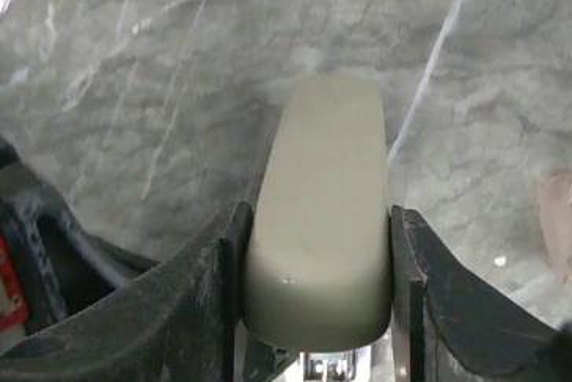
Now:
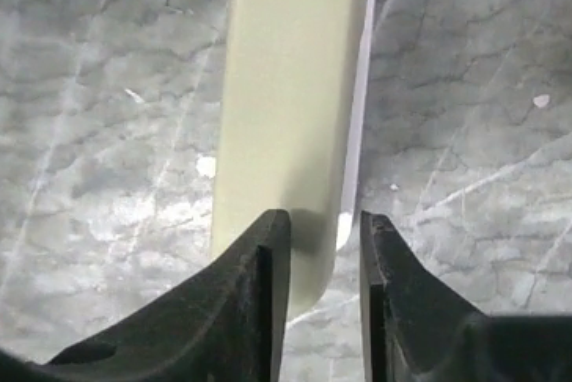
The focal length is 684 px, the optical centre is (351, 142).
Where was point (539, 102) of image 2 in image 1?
[499, 263]
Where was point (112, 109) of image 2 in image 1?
hidden
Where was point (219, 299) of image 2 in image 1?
on the gripper
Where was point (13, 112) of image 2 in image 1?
hidden
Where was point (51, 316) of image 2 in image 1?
out of view
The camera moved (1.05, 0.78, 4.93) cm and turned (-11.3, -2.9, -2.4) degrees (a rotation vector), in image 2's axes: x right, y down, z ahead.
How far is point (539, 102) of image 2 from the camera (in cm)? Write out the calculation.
Same point in image 1: (499, 263)
Lens distortion: small
With the camera's turn undone = (499, 263) rotated by (11.3, 2.9, 2.4) degrees = (531, 134)
Disparity in y = 134 − 102 = 32 px
Pixels from centre = 134 − 142 = -8 px
Depth = (focal length × move down − pixels from centre × move ahead) / disparity = (684 × 0.78 − (-8) × 4.93) / 32 = (533.52 − (-39.44)) / 32 = 572.96 / 32 = 17.9 cm
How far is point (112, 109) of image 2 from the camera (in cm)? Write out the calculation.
Same point in image 1: hidden, so can't triangulate
Estimated depth ≈ 20.5 cm
